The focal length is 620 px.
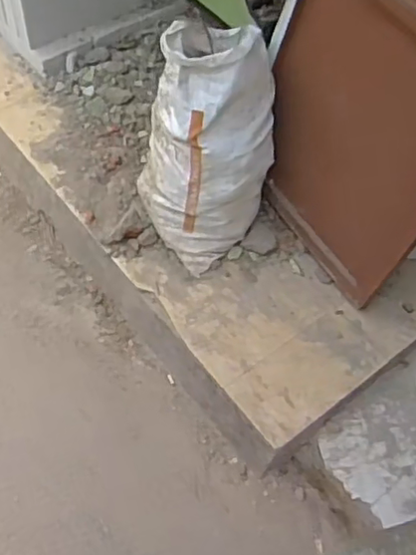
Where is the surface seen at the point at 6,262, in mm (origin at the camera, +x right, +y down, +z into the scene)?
(-593, -43, 1807)

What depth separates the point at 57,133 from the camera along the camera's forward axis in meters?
1.87

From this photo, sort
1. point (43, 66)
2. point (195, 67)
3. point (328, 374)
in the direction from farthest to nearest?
point (43, 66) > point (328, 374) > point (195, 67)

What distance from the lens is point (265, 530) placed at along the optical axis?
4.814 feet

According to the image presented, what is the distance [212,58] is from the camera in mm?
1365

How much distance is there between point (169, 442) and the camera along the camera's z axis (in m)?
1.54

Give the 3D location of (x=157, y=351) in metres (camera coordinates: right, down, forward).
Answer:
(-0.136, 0.198, 1.665)

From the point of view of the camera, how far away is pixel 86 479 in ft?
4.86

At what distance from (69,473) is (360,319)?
82.8 centimetres

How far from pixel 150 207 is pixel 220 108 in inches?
13.81

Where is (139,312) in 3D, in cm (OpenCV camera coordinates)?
(-19.1, 9.8, 172.8)

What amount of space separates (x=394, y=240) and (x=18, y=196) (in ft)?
3.69

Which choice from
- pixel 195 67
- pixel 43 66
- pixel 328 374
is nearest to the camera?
pixel 195 67

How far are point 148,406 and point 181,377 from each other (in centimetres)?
11.8

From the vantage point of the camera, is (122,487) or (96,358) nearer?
(122,487)

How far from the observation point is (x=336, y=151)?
1.50 meters

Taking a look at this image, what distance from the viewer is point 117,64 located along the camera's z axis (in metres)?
2.00

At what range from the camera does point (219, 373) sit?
153.1 cm

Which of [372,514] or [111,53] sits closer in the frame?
[372,514]

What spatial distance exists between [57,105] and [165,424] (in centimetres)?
103.9

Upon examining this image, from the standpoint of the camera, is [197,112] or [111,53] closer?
[197,112]

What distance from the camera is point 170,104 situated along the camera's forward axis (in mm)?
1440

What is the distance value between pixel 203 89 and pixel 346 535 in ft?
3.52
